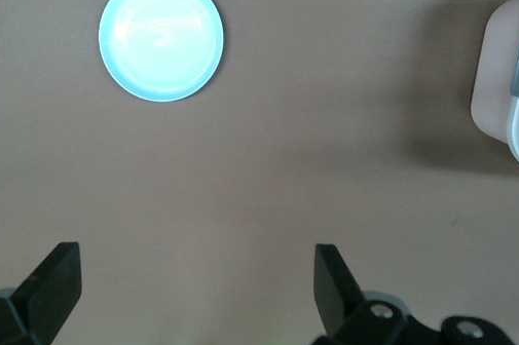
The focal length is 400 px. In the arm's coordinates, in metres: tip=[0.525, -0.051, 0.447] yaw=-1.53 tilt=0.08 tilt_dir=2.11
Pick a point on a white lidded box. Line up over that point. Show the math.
White lidded box: pixel (517, 103)
Going straight down, the gripper lands at: (237, 119)
Error right in the picture ≈ 0.315 m
Error up in the picture ≈ 0.036 m
Picture right, in the arm's axes = (cos(yaw), sin(yaw)) = (cos(-1.53), sin(-1.53)) = (0.041, -0.999)
Picture up, in the arm's axes = (-sin(yaw), cos(yaw)) = (0.999, 0.041)
Move = error right × picture right + error up × picture up = 0.315 × (0.041, -0.999) + 0.036 × (0.999, 0.041) = (0.049, -0.313) m
New position = tip + move = (0.525, -0.051) + (0.049, -0.313) = (0.574, -0.364) m
Distance to move = √(0.049² + (-0.313)²) = 0.317 m
Lined up already (within 0.02 m)? 0.317 ≥ 0.02, so no
